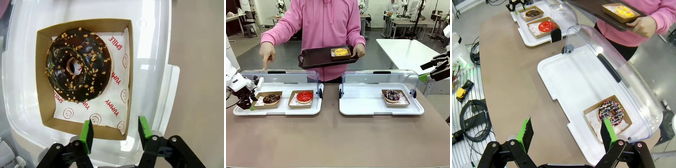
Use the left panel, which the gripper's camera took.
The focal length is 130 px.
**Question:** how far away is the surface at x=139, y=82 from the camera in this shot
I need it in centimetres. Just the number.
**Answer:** 15.8

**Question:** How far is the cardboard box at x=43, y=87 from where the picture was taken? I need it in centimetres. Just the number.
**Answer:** 16.7

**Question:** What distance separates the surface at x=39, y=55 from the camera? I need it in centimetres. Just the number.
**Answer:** 15.2

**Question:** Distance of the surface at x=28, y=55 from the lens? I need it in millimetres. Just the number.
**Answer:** 189

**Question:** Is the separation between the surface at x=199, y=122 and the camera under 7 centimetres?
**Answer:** No

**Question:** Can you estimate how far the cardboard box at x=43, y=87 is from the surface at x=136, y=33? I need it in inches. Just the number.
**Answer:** 5.8

